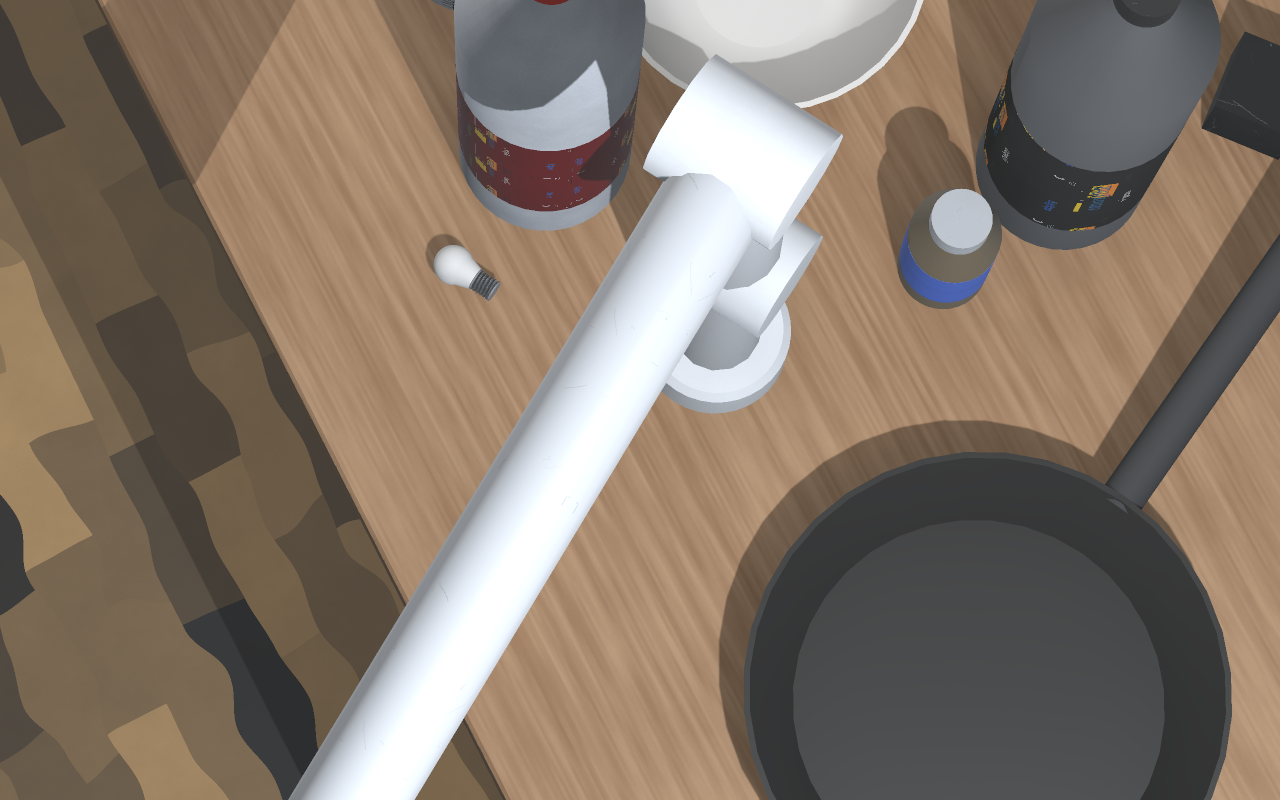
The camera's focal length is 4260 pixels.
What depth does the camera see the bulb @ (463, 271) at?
2.15 metres

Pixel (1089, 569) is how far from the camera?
2.14 metres

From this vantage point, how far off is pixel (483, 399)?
2.15 metres

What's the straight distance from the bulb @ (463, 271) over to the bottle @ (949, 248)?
0.25 metres

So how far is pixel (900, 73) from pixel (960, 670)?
0.31 metres

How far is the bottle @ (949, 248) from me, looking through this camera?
2.08 metres

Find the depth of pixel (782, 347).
2.13 metres

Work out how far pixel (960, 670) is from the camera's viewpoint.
2.13 metres

